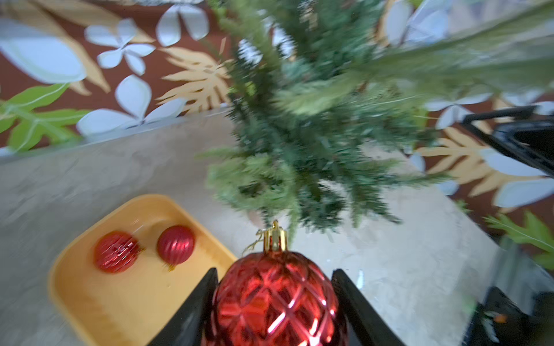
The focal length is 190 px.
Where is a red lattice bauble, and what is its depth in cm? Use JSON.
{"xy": [275, 303], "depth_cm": 6.3}
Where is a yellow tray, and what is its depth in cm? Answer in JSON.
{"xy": [116, 309], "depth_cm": 28.3}
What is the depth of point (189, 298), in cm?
6.7
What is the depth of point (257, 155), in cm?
17.2
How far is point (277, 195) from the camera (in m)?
0.178
